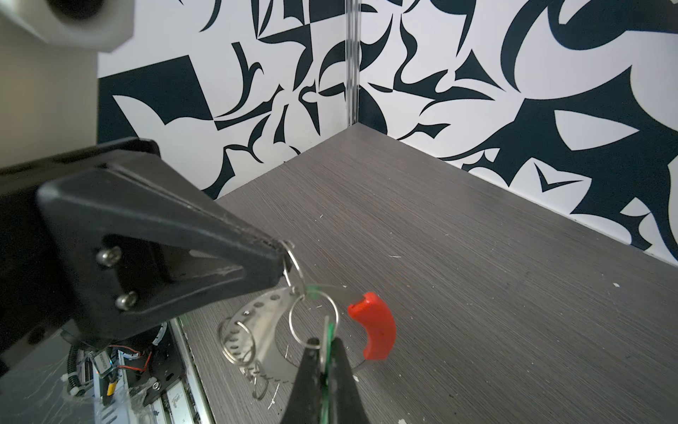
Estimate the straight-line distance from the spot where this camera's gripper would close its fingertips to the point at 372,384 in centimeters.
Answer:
30.4

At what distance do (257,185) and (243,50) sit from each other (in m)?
0.309

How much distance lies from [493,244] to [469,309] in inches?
6.10

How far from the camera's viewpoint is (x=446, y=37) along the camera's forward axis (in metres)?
0.553

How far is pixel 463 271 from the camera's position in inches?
17.13

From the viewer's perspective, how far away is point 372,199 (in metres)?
0.587

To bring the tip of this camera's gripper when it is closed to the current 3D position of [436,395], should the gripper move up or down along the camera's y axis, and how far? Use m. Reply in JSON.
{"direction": "down", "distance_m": 0.177}

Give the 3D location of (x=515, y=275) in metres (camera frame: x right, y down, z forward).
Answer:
(0.344, 0.101, 0.424)

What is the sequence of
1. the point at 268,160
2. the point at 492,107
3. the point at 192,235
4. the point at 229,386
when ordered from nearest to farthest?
the point at 192,235 < the point at 229,386 < the point at 492,107 < the point at 268,160

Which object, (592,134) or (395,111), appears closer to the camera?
(592,134)

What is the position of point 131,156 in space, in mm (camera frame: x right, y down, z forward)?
(-83, -24, 103)

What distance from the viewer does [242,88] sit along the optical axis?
618mm

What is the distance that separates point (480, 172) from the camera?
0.628 meters

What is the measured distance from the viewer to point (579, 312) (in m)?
0.375

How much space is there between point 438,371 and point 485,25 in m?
0.620

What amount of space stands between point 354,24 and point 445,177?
501mm

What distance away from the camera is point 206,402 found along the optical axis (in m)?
0.336

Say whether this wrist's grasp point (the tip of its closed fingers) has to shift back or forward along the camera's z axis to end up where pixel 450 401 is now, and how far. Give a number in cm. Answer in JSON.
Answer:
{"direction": "forward", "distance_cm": 21.9}

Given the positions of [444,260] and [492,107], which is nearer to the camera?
[444,260]

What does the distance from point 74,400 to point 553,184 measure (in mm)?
941

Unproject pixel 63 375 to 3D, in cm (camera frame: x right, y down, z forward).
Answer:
(-40.6, 23.5, 37.0)

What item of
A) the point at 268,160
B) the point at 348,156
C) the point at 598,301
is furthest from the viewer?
the point at 268,160

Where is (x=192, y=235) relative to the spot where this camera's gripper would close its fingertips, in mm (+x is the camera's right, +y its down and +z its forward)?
(-48, -43, -6)

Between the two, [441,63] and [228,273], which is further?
[441,63]

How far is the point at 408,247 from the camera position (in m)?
0.482

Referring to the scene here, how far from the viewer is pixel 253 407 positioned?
327 millimetres

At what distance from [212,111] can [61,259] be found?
606 millimetres
